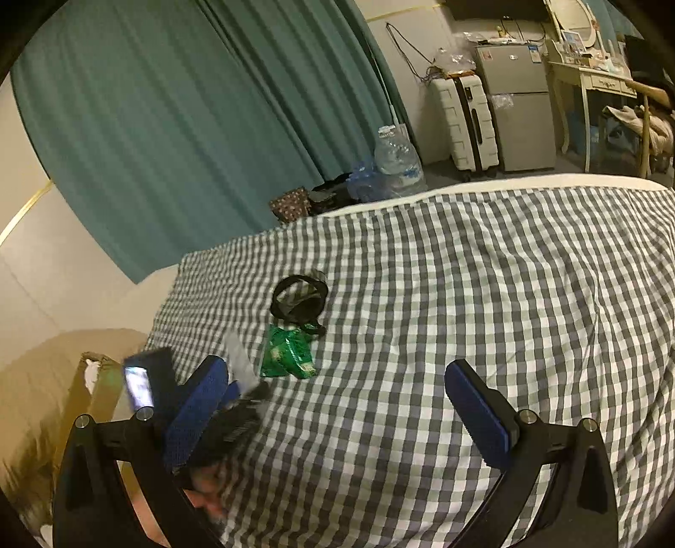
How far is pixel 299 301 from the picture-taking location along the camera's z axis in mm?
324

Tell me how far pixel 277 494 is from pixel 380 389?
5.68 inches

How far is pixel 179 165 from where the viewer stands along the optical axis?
99.0 centimetres

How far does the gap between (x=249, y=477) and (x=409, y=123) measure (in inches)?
75.41

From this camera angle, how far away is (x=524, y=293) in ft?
0.642

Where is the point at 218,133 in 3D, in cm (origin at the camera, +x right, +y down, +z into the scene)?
(-65.3, -78.1, 118.5)

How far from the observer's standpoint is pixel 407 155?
127.0cm

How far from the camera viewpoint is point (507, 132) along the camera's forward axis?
41.10 inches

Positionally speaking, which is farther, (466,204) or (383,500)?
(466,204)

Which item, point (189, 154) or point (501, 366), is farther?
point (189, 154)

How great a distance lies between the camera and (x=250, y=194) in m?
1.381

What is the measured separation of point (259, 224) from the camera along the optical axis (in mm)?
1446

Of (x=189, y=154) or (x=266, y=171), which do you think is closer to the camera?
(x=189, y=154)

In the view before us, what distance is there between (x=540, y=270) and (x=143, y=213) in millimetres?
1212

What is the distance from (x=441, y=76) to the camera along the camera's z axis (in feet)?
3.379

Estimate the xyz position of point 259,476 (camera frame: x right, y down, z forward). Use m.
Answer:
(-0.077, 0.198, 0.192)

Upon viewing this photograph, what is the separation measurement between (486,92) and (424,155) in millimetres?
739
